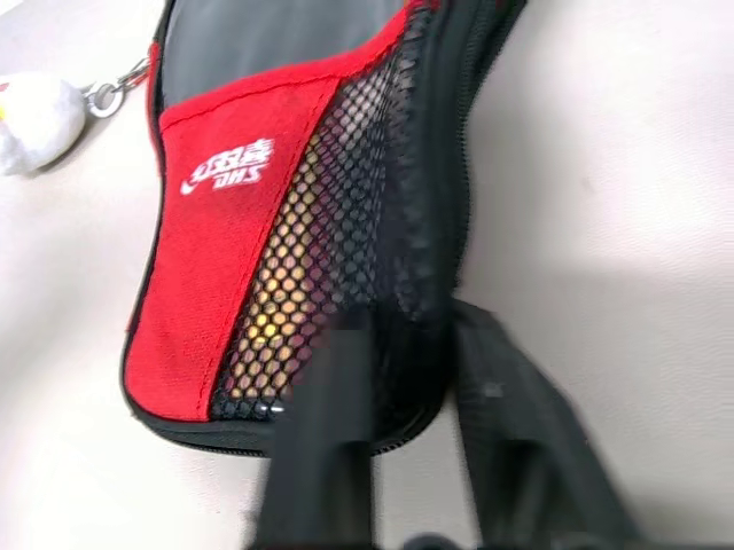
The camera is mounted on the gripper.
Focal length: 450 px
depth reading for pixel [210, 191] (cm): 14.1
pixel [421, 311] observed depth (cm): 8.5
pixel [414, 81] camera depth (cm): 10.7
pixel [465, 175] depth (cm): 10.6
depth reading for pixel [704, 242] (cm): 11.0
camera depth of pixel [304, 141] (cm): 13.3
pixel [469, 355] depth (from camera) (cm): 7.6
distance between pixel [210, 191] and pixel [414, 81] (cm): 7.2
